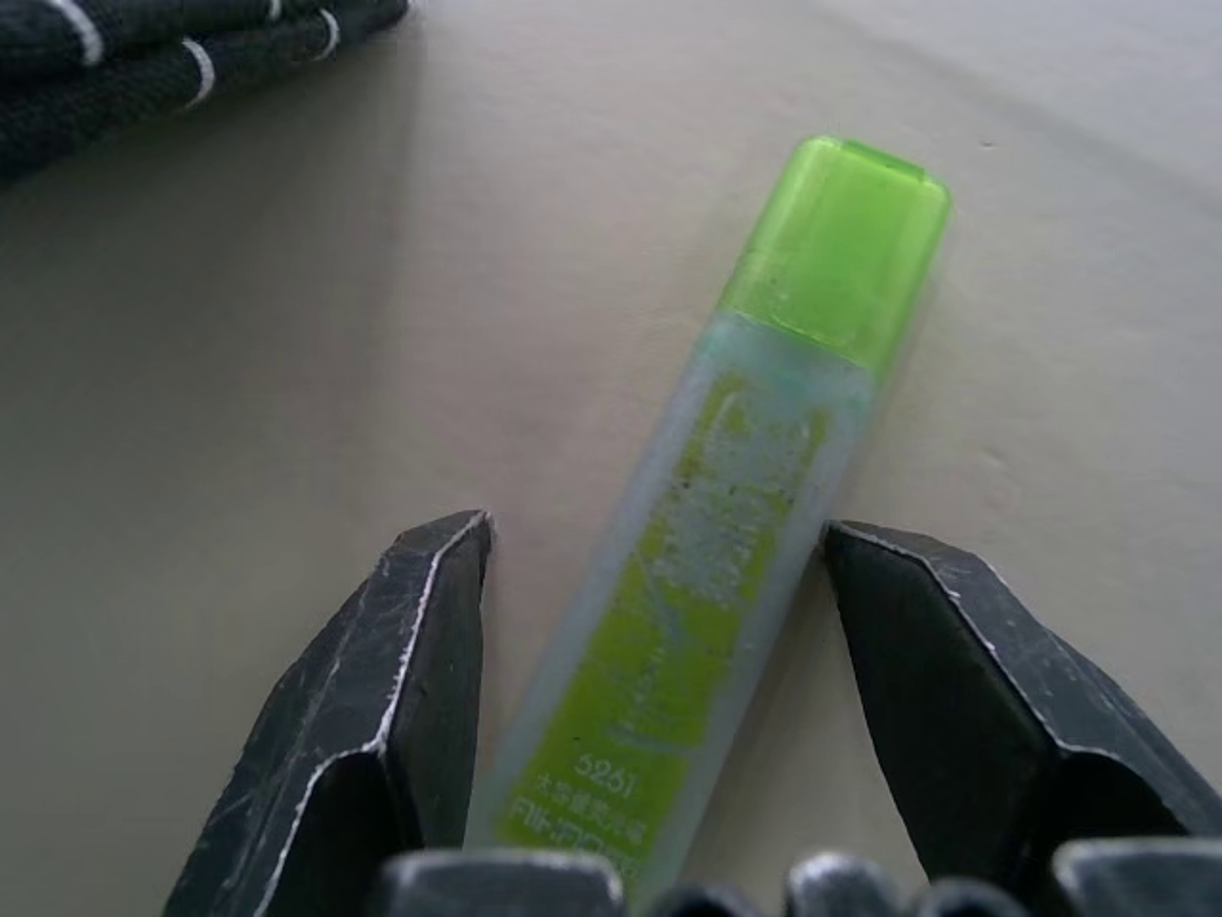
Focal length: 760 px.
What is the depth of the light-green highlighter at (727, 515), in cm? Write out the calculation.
Physical size ≈ 2.4 cm
Edge pixels: (634, 475), (811, 552)
Size in pixels = √((811 − 634)² + (552 − 475)²) = 193 px
Distance = focal length × physical size / size in pixels = 760 × 2.4 / 193 = 9.5 cm
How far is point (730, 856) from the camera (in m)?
0.092
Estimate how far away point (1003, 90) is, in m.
0.134
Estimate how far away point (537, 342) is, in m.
0.117
